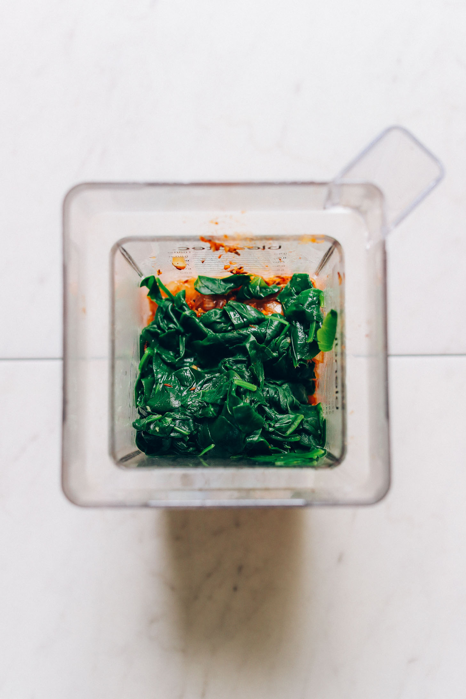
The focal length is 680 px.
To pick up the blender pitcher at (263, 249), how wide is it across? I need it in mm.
Approximately 213 millimetres.

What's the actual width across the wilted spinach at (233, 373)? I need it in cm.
Close to 11.6 centimetres.

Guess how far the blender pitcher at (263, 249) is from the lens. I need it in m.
Its depth is about 0.382 metres.

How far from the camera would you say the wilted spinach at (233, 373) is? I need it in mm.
I'd say 381 millimetres.

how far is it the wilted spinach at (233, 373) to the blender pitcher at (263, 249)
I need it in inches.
2.8 inches

